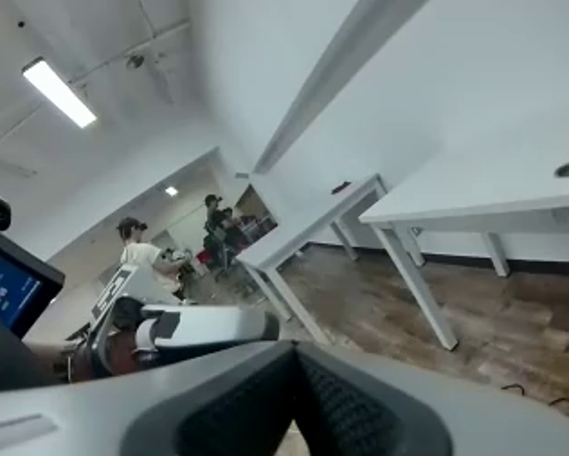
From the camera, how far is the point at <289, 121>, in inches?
Approximately 84.6 inches.
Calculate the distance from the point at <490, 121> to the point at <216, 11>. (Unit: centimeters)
Approximately 214.3 centimeters.
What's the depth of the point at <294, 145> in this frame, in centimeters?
Approximately 249.0 centimeters.
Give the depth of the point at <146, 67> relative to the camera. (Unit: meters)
Approximately 2.830 meters.
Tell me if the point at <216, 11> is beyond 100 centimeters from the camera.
Yes.
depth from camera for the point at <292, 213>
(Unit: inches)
Approximately 150.4 inches.
